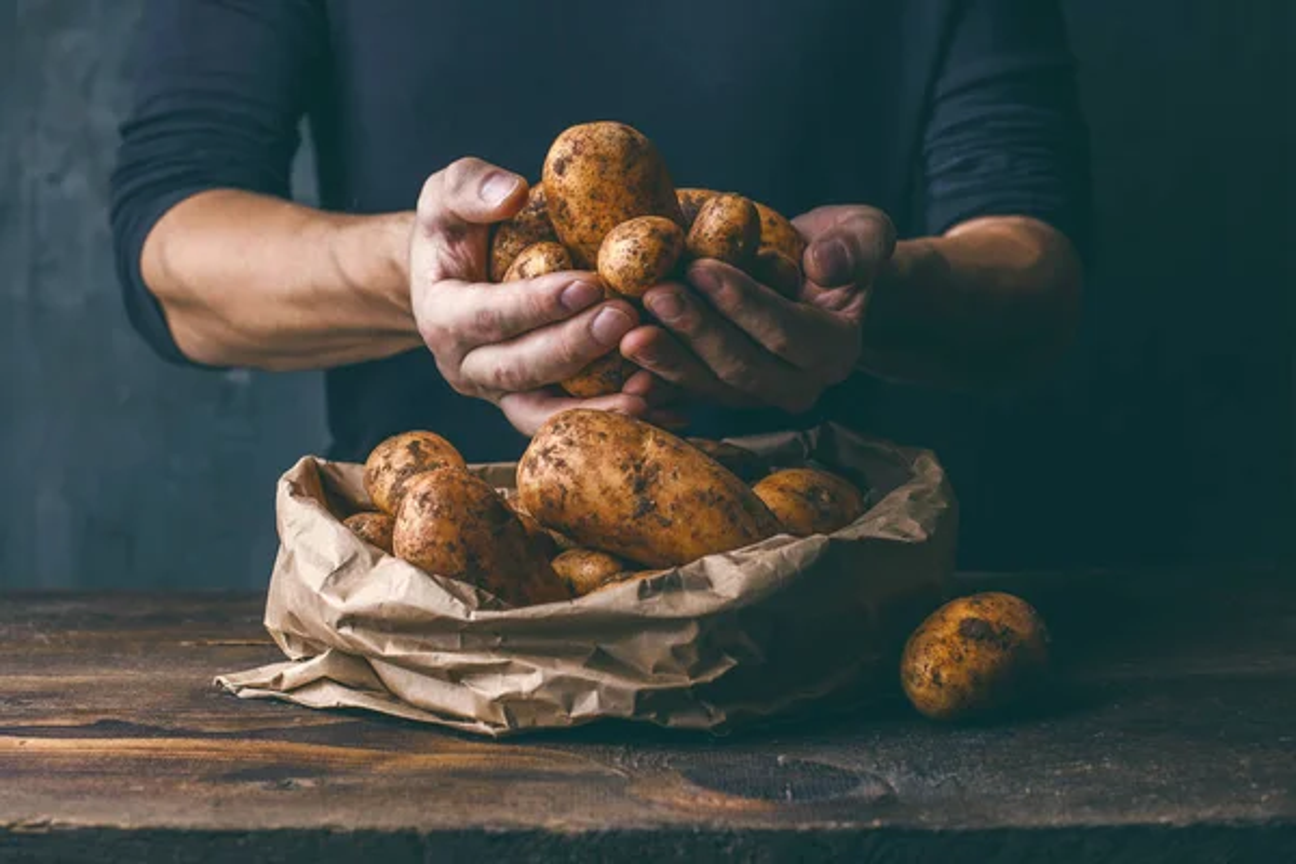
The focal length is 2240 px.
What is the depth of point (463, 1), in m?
1.49
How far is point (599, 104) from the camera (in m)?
1.49
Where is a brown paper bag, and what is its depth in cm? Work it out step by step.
Pixel: (621, 627)
Endpoints: (219, 679), (945, 582)
Apparent size = sqrt((945 - 219)^2 + (679 - 582)^2) = 732 px
Physical size ≈ 34.0 cm
Depth = focal length * physical size / apparent size = 2240 * 34.0 / 732 = 104.0 cm
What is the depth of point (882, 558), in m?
1.07
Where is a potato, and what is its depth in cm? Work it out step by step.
Pixel: (636, 491)
Endpoints: (523, 456), (776, 532)
Apparent size = sqrt((776 - 523)^2 + (532 - 456)^2) = 264 px
Physical size ≈ 12.9 cm
Depth = focal length * physical size / apparent size = 2240 * 12.9 / 264 = 109.5 cm
